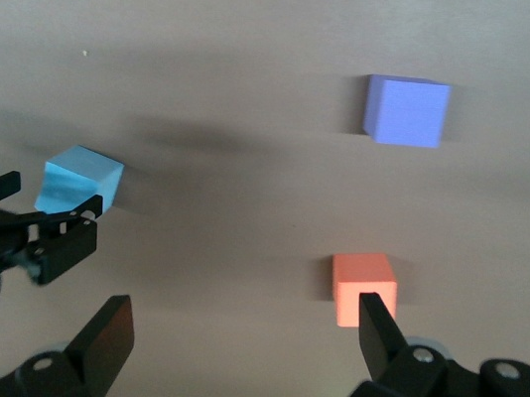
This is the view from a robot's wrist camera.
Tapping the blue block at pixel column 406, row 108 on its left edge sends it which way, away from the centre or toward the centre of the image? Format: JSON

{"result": "away from the centre"}

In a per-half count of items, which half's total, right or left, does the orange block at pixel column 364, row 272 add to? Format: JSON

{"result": "right"}

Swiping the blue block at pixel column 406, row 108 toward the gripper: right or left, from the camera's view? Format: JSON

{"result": "left"}

